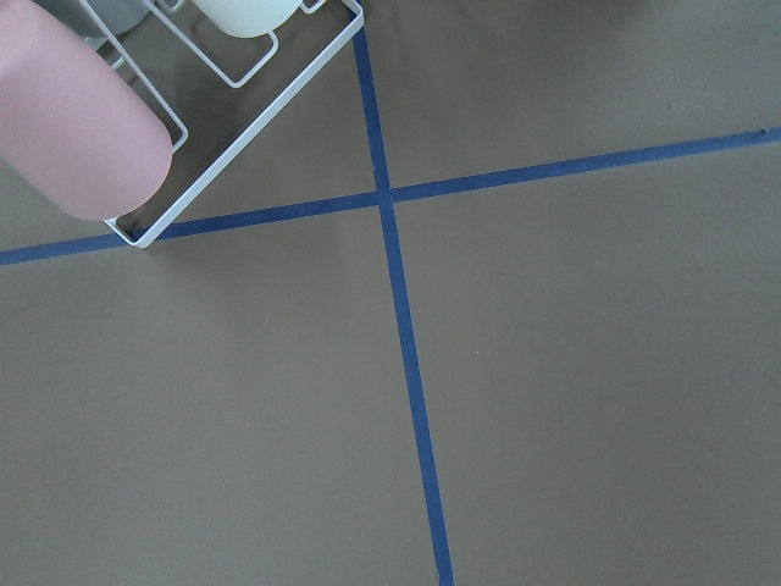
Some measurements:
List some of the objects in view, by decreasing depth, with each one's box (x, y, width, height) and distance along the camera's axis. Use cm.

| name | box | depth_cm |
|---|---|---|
| white wire dish rack | [79, 0, 285, 248] | 39.3 |
| pink cup | [0, 0, 172, 220] | 27.5 |

